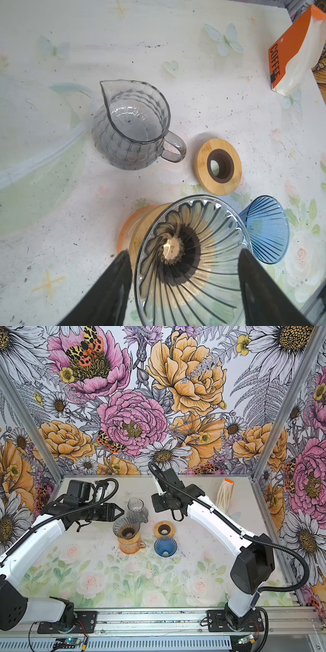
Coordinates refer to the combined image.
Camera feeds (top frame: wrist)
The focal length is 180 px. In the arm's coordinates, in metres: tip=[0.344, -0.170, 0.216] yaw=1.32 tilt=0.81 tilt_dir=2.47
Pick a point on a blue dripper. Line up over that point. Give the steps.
Blue dripper: pixel (267, 228)
Where the gripper would land: (153, 242)
Gap right in the image ≈ 0.230 m
Gap up in the image ≈ -0.009 m (measured in the arm's xy plane; from this camera angle, the point appears above the landing spot)
Image right, in the arm's axes = (cos(yaw), sin(yaw)) = (cos(1.32), sin(1.32)) = (0.248, 0.969)
Image up, in the arm's axes = (-sin(yaw), cos(yaw)) = (-0.969, 0.248)
Move = gap right · image right + gap up · image up = 0.230 · (0.248, 0.969) + (-0.009) · (-0.969, 0.248) = (0.066, 0.221) m
Goal = tip + move = (0.344, -0.170) + (0.066, 0.221) = (0.410, 0.051) m
Length of the move = √(0.066² + 0.221²) = 0.231 m
Already lined up (within 0.02 m)? 0.231 ≥ 0.02, so no
